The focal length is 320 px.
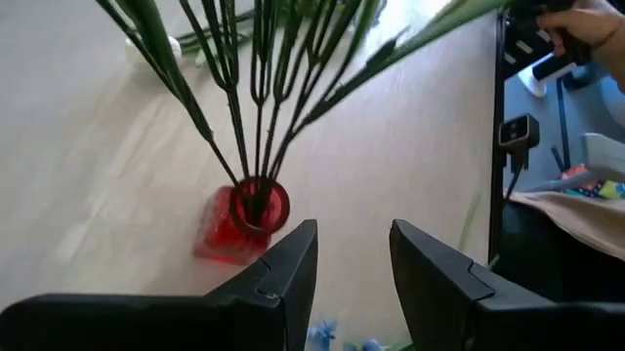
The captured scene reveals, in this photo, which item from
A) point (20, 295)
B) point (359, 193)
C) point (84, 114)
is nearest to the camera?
point (20, 295)

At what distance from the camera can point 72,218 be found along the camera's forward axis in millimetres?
240

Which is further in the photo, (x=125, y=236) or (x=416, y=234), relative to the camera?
(x=125, y=236)

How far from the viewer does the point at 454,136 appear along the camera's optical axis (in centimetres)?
45.6

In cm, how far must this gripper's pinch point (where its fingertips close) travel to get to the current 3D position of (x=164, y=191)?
21.6

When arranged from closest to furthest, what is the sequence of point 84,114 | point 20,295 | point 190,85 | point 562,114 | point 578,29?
point 20,295 < point 84,114 < point 190,85 < point 578,29 < point 562,114

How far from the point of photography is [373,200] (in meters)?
0.363

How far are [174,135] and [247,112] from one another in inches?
2.99

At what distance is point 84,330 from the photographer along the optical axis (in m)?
0.036

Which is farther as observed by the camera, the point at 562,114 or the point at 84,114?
the point at 562,114

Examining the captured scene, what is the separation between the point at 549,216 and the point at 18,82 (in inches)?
26.26

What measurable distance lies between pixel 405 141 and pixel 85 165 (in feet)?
1.129

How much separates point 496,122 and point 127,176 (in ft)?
1.725

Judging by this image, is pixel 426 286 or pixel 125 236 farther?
pixel 125 236

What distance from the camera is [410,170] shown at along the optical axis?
15.78 inches

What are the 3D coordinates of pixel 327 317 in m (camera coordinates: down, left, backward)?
(0.133, -0.012, -0.302)

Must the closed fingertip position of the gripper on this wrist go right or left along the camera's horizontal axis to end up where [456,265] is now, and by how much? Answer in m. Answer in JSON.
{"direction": "right", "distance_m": 0.021}

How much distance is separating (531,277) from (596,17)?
1.158 ft

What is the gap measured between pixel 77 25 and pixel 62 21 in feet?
0.034

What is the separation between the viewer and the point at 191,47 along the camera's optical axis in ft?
1.044

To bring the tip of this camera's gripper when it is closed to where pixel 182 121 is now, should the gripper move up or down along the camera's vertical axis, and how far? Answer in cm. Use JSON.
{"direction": "up", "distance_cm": 7.3}

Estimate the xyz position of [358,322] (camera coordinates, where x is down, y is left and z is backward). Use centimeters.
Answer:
(14.3, -4.3, -31.4)

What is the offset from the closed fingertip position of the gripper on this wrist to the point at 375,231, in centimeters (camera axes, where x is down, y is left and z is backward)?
(4.0, -5.6, -24.2)

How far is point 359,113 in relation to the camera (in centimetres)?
39.2

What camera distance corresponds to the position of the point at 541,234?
1.563ft

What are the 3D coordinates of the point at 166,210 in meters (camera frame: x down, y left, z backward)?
(0.027, 0.128, -0.270)

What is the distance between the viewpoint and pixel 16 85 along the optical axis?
0.249 metres
